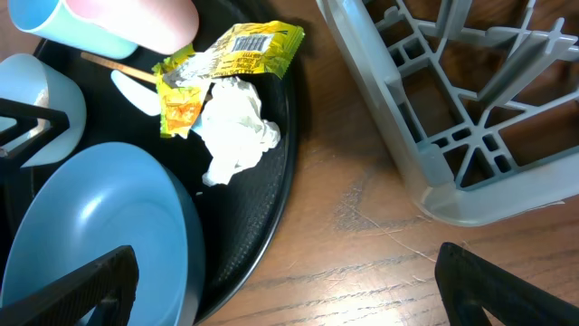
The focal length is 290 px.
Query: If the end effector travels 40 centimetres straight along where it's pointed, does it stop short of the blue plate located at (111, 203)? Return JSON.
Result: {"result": false}
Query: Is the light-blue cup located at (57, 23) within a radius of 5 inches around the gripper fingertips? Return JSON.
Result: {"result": false}
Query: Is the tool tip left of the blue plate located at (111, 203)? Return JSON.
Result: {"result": false}
